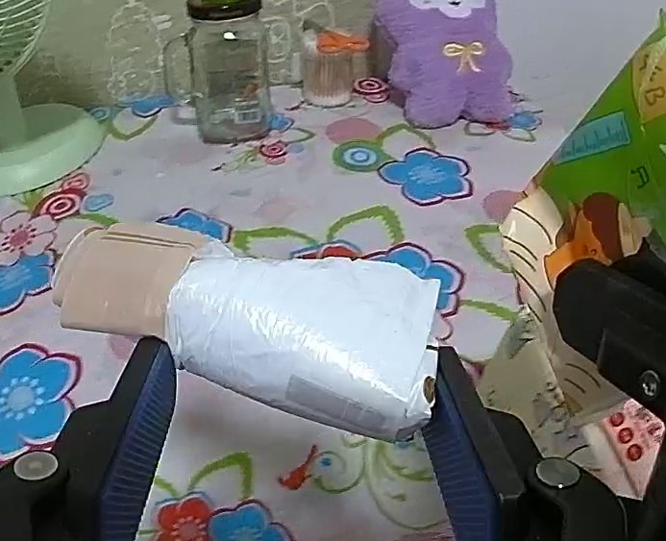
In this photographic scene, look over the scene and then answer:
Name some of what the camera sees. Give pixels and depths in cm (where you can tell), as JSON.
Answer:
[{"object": "white plastic-wrapped roll", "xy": [301, 343], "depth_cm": 11.0}, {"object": "flowery desk", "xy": [17, 396], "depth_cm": 32.8}, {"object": "purple plush bunny", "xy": [445, 45], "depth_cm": 56.1}, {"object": "glass jar", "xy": [229, 84]}]

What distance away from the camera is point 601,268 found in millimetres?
111

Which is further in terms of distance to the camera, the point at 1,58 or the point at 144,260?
the point at 1,58

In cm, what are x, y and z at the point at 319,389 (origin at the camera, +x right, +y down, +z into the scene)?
(-0.2, 2.2, 11.0)

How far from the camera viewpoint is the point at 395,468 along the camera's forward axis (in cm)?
30.2

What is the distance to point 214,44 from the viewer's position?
50.5 centimetres

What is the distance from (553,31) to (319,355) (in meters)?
0.748

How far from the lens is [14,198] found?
499 mm

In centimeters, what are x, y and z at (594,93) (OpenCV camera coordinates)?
(39.0, -25.0, 78.6)

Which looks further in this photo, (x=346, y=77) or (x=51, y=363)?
(x=346, y=77)

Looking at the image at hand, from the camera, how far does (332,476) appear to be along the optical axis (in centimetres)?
29.9

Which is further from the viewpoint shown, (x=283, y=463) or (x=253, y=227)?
(x=253, y=227)

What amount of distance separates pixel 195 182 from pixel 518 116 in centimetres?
35.4

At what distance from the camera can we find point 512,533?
0.072 metres

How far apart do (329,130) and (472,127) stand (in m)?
0.150

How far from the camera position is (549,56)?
73.3cm

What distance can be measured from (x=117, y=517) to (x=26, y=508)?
0.050ft

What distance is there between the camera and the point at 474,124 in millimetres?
597
